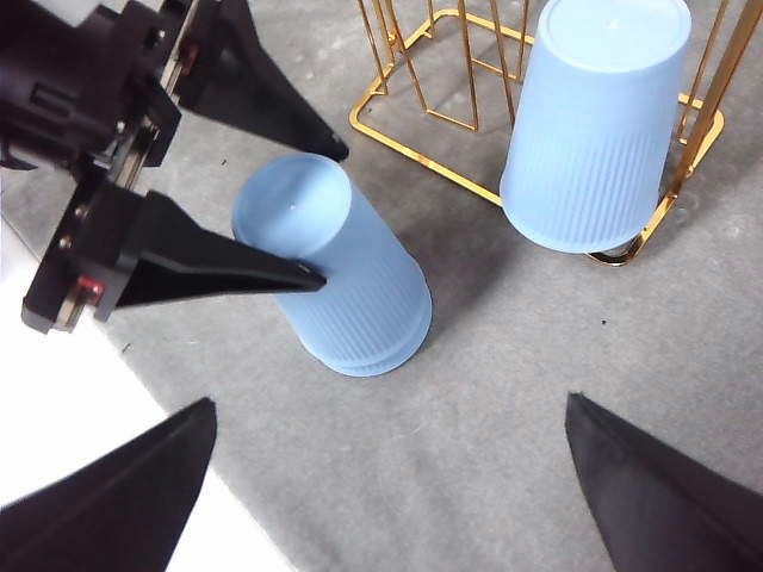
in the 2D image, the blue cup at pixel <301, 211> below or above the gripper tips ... Above
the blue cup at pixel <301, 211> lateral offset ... Left by 3.8 centimeters
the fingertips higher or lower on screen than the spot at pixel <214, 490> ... Higher
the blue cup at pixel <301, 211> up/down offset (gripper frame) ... Up by 2.0 centimeters
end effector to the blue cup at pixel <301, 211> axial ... 11.5 centimeters
